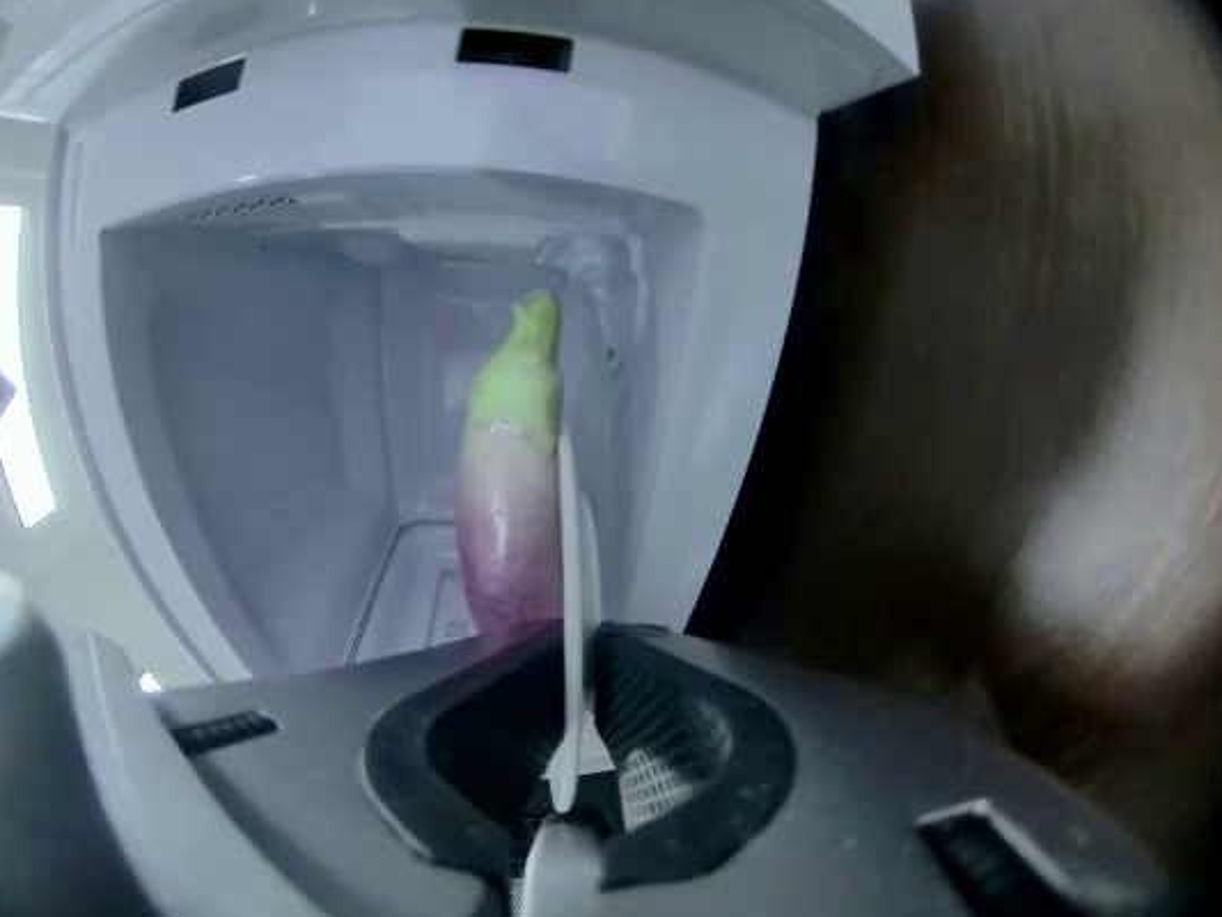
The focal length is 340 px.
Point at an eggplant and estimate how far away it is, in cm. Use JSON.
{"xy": [510, 475], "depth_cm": 11.4}
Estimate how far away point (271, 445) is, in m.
0.151
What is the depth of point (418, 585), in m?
0.315
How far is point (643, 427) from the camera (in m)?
0.109
